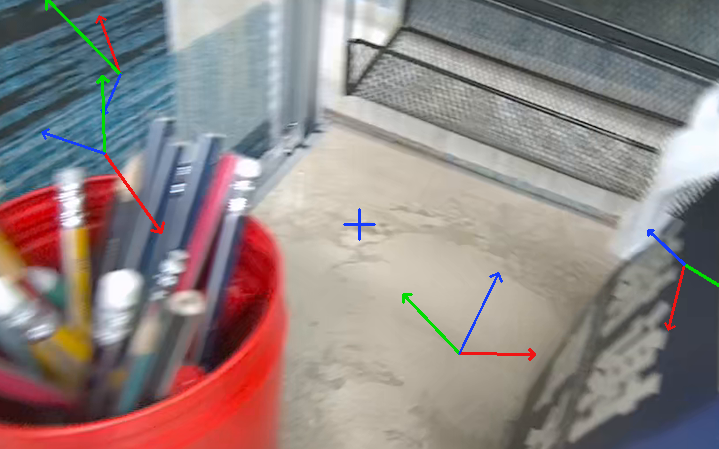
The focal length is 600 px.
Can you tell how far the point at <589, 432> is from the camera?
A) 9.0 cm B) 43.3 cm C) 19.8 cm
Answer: C) 19.8 cm
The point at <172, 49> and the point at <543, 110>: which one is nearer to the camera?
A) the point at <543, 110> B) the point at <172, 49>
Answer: B) the point at <172, 49>
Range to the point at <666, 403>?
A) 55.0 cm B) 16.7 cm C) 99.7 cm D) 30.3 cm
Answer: B) 16.7 cm
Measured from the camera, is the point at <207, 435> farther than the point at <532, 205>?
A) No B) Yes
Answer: A) No
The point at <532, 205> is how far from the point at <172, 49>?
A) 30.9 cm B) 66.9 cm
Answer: A) 30.9 cm
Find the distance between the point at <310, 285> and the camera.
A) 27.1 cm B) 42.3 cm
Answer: B) 42.3 cm
